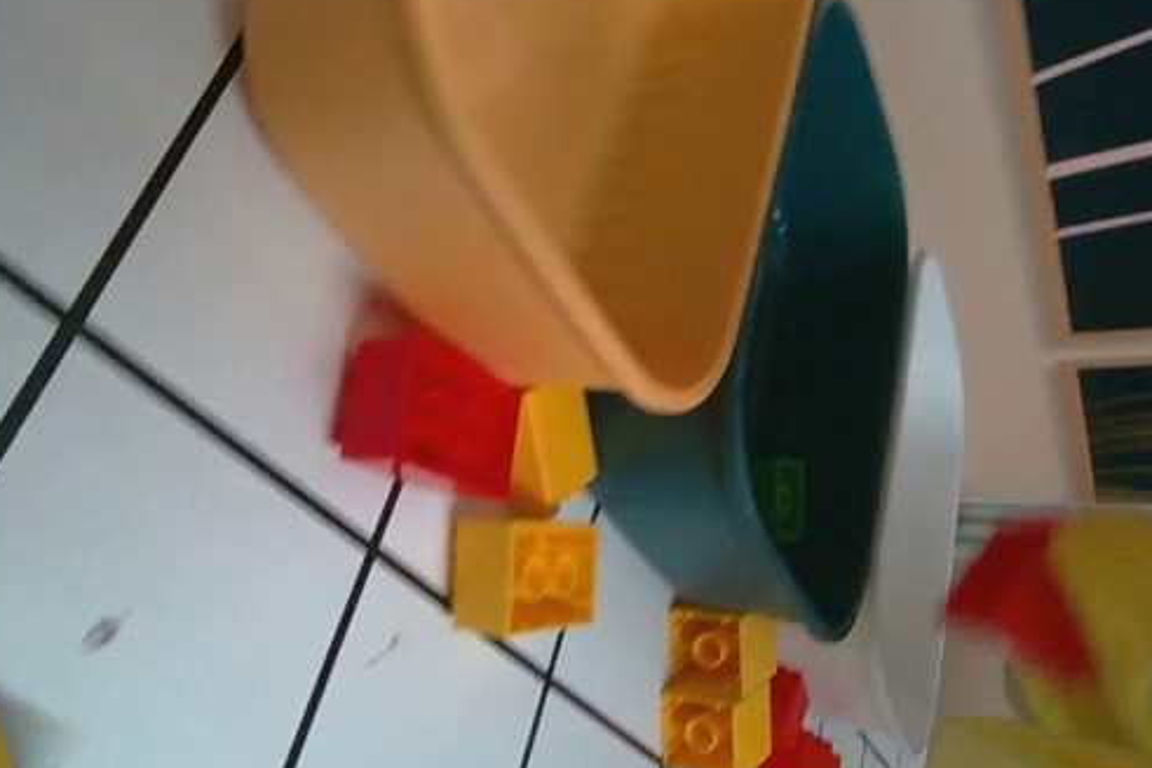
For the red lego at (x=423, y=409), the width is 34 mm.
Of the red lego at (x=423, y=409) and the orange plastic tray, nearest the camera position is the red lego.
